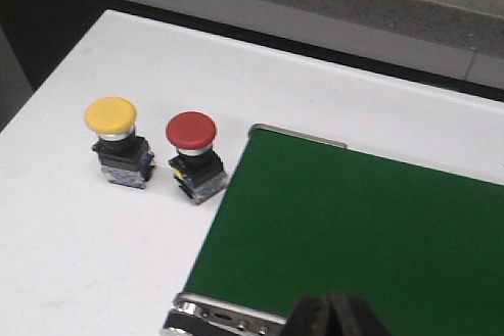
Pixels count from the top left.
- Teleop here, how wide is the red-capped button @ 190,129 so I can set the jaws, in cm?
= 3.7
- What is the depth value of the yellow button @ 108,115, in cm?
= 38.5
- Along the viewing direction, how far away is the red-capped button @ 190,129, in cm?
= 38.7
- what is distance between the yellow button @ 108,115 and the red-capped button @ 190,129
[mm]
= 62
